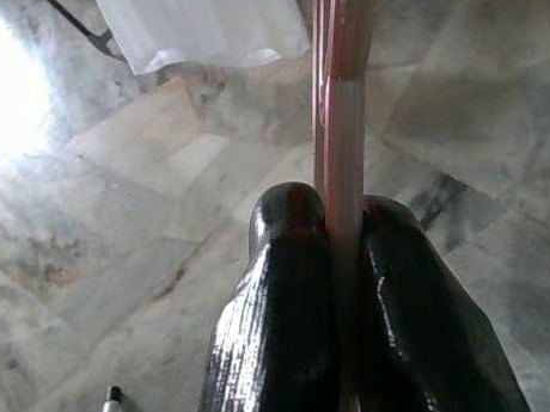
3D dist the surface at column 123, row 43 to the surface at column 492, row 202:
80.3 cm
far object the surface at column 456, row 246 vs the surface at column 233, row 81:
the surface at column 233, row 81
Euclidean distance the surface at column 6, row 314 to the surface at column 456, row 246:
88.3 cm
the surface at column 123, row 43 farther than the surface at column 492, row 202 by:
26.3 cm
